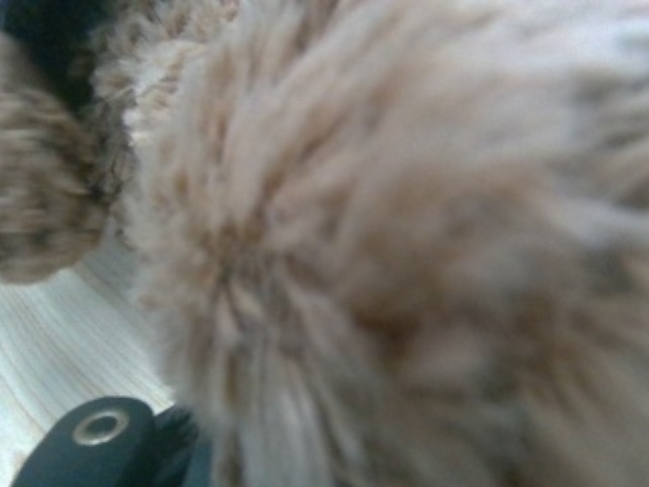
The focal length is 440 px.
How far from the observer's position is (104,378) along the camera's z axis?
17.5 cm

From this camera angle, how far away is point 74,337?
0.197 metres

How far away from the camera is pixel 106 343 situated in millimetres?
189

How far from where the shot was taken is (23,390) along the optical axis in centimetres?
18.3

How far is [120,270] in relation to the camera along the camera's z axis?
22.2 centimetres

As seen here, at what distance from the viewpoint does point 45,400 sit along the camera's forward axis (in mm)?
175

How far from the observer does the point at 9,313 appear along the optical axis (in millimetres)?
222

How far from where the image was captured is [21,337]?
0.206m
